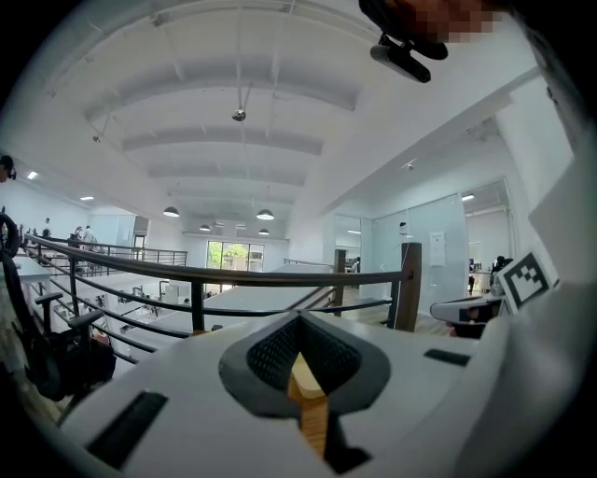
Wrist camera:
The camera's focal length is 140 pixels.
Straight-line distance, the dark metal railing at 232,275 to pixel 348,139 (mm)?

They're about 2895mm apart.

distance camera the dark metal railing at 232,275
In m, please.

It's roughly 0.694m from the lens.

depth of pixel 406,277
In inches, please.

The camera is 40.8in from pixel 406,277.

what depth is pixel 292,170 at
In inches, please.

Roughly 175.6in.

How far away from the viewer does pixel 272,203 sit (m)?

It's roughly 6.223m from the lens.

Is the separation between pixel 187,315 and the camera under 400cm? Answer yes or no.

yes

